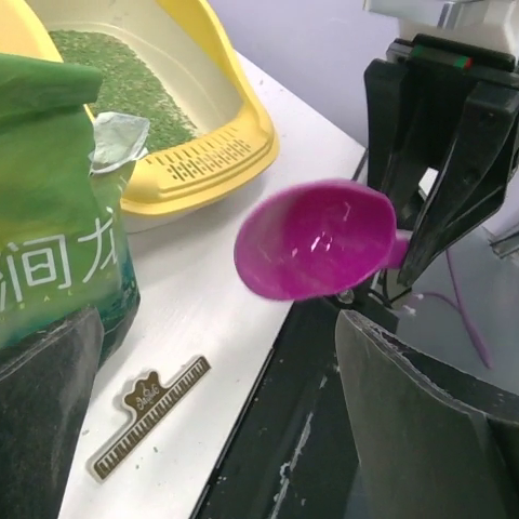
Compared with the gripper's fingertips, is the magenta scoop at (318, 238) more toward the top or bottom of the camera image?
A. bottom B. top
B.
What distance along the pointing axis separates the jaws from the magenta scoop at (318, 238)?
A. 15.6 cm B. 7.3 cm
B.
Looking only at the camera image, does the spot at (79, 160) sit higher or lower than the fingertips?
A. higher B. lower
A.
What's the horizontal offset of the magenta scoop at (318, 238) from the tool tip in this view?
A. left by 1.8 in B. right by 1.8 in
B.
